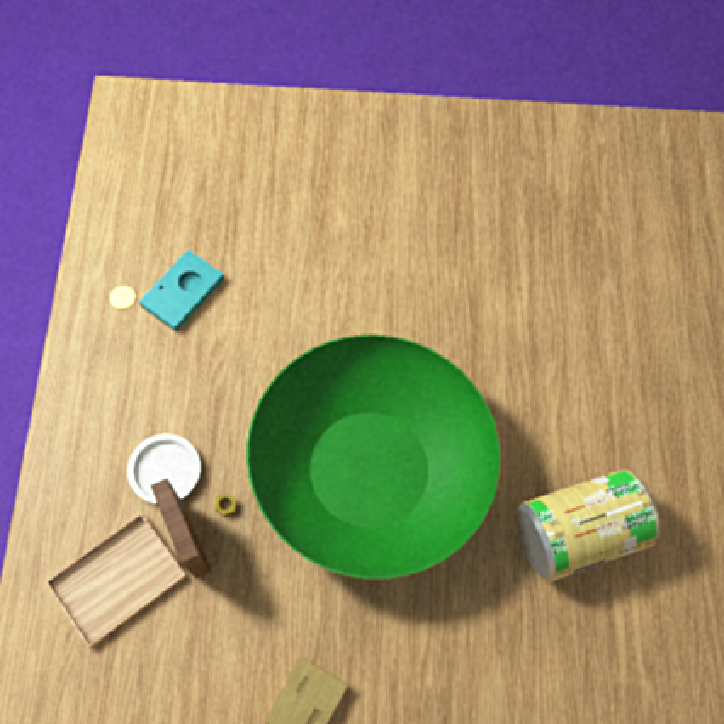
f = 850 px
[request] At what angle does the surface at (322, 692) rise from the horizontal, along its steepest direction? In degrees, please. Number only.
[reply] 0
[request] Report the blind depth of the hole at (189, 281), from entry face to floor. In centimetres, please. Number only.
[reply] 1.0
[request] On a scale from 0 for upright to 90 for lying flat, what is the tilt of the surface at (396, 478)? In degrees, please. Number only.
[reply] 90
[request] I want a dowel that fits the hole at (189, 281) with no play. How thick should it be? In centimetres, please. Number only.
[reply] 2.4
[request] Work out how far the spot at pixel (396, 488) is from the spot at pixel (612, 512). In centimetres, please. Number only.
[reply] 20.0
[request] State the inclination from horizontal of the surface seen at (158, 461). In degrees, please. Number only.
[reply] 0
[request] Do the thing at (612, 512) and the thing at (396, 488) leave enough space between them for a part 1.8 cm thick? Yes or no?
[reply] Yes
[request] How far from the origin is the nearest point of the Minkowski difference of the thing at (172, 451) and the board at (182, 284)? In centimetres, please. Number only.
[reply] 11.4
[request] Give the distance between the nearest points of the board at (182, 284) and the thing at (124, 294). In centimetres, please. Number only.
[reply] 0.9
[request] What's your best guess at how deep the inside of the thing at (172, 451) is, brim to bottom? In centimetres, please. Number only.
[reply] 0.9
